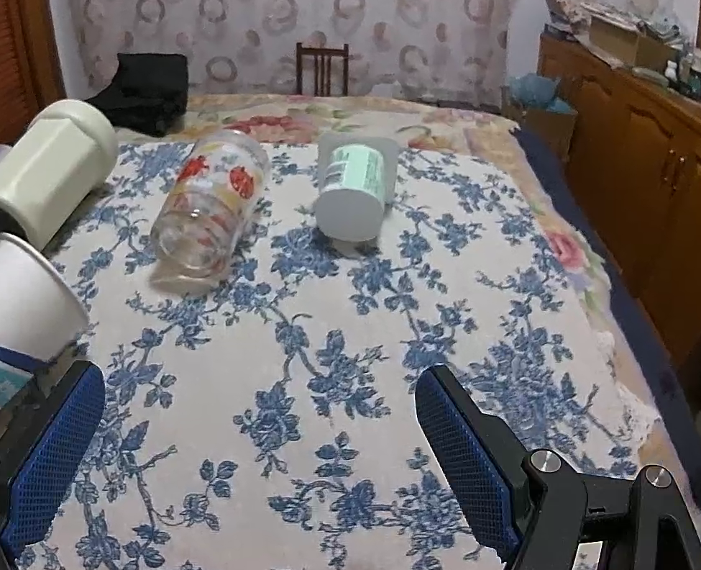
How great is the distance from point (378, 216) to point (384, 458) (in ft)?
0.533

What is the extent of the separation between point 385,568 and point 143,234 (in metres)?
0.274

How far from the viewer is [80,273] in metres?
0.264

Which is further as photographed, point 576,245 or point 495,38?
point 495,38

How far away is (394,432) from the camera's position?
7.97 inches

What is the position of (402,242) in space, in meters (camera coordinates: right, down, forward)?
(0.038, -0.030, 0.319)

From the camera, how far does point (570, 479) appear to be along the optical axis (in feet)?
0.246

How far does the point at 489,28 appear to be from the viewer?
1.766 metres

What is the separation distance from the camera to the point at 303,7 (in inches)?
68.38

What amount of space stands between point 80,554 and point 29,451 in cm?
11.5

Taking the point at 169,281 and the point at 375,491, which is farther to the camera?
the point at 169,281

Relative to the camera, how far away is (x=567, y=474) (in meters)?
0.077

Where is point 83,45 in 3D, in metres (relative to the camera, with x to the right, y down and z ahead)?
(-1.337, -1.244, 1.736)

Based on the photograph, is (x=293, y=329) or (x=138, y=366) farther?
(x=293, y=329)

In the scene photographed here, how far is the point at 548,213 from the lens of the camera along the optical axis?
0.906 meters

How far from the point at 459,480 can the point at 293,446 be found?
114mm

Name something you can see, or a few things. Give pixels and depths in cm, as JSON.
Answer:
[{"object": "cup", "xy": [8, 311], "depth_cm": 15.5}, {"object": "floral bedspread", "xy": [344, 417], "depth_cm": 20.7}]

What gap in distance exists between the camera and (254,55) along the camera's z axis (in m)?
1.874
